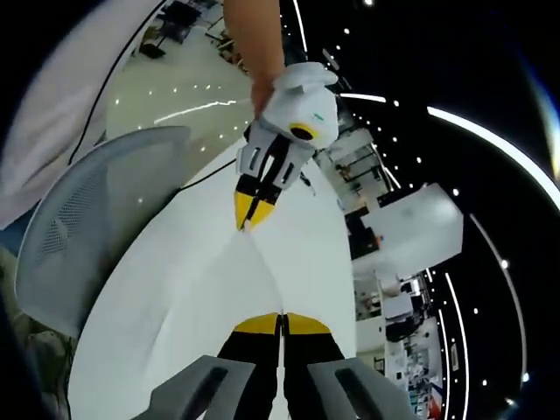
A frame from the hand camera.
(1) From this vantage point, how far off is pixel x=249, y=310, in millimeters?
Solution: The camera is 442 mm from pixel x=249, y=310.
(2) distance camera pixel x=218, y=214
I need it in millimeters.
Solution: The depth is 491 mm.
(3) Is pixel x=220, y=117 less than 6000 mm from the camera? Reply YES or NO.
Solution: YES
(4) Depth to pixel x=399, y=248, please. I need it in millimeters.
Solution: I'd estimate 2401 mm.
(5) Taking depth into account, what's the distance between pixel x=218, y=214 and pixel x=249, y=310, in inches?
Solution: roughly 11 in
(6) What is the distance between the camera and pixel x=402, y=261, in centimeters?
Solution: 253 cm from the camera.
